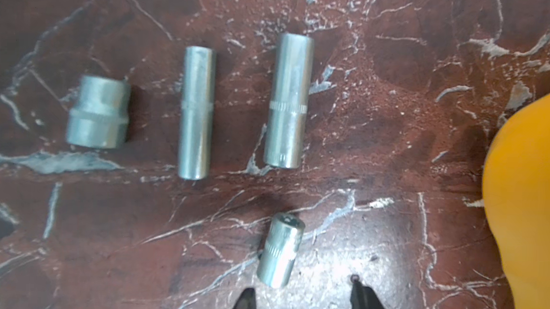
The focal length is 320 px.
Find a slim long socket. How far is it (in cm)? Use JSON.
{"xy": [196, 113], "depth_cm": 12.1}
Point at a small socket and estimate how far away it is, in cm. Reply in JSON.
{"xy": [280, 253], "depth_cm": 12.7}
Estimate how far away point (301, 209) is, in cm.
14.0
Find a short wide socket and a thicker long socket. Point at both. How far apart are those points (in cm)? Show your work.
Short wide socket: at (98, 119), depth ~ 11.1 cm
Thicker long socket: at (288, 101), depth ~ 12.3 cm
Offset in the image plane ~ 6.5 cm
Depth offset = 12.3 - 11.1 = 1.2 cm
Straight-line distance = sqrt(offset in the image plane**2 + depth offset**2) = sqrt(6.5**2 + 1.2**2) = 6.6 cm
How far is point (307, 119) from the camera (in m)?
0.137
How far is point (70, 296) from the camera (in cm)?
13.0
